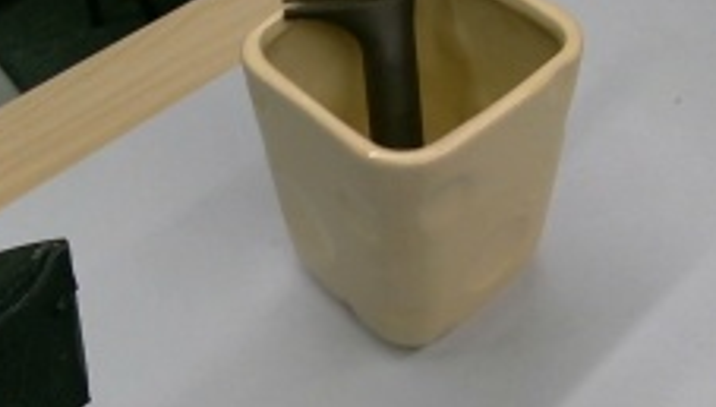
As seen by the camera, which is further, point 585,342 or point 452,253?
point 585,342

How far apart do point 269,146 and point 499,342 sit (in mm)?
114

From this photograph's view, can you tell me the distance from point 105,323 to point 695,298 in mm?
238

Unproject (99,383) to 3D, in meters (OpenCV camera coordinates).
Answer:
(-0.100, 0.070, 0.262)

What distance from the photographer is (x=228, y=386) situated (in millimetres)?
257

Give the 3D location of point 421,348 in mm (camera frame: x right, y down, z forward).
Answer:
(24, 56, 261)

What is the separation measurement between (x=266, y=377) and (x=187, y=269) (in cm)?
6.4

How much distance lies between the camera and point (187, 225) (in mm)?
309

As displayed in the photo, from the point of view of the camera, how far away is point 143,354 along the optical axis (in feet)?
0.881

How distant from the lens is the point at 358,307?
255 millimetres

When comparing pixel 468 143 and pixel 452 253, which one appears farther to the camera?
pixel 452 253

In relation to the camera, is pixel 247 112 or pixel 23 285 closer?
pixel 23 285

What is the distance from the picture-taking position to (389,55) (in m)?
0.232

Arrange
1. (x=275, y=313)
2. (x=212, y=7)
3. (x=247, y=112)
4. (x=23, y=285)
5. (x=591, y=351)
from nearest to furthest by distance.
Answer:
(x=23, y=285), (x=591, y=351), (x=275, y=313), (x=247, y=112), (x=212, y=7)

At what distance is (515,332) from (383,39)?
0.394 feet

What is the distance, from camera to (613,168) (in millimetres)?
309

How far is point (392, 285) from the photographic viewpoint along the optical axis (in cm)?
22.2

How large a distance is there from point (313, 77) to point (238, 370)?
11.4 cm

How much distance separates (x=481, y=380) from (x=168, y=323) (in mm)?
127

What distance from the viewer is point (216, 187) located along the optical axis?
0.322 metres

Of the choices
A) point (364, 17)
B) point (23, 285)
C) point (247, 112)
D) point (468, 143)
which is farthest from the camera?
point (247, 112)

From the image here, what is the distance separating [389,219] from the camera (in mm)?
196

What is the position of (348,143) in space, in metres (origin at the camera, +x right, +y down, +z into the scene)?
(-0.002, -0.016, 0.185)
